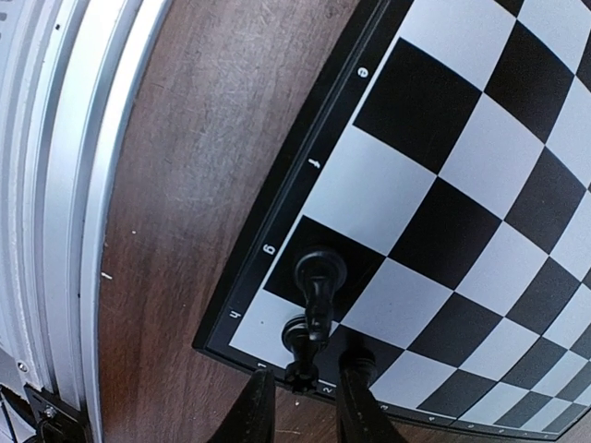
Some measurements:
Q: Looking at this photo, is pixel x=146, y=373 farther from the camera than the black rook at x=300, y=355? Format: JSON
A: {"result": true}
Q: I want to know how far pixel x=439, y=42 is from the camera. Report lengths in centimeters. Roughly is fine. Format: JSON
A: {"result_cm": 8}
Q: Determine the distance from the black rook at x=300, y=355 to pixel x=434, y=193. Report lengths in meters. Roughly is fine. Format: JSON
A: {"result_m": 0.07}
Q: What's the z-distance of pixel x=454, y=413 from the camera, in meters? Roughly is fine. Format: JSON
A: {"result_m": 0.13}
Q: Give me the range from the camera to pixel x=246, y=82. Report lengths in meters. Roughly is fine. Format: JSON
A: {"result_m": 0.10}
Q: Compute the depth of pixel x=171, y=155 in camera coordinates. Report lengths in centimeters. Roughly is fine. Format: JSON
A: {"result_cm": 11}
